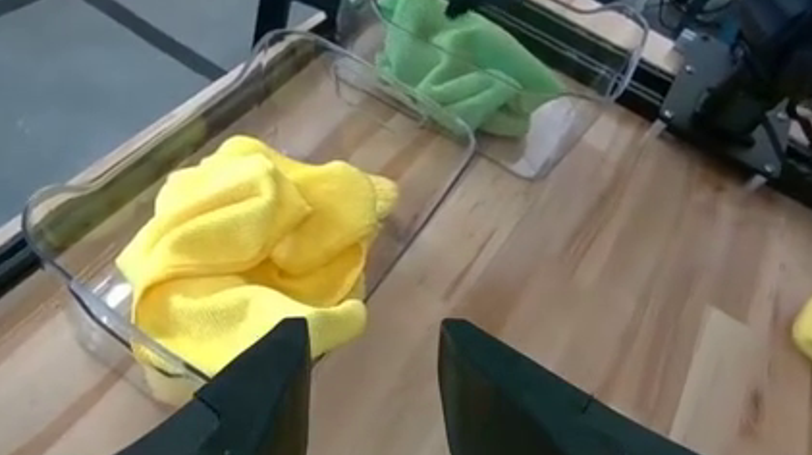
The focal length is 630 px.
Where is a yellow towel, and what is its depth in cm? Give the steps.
Location: (247, 247)
Opposite edges: (138, 231), (361, 291)
Apparent span = √((361 − 138)² + (291 − 231)²) = 231 px
Actual span ≈ 13.6 cm
Distance = focal length × actual span / apparent span = 630 × 13.6 / 231 = 37.1 cm
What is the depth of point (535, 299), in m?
0.484
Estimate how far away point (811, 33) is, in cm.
52.9
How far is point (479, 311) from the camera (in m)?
0.467
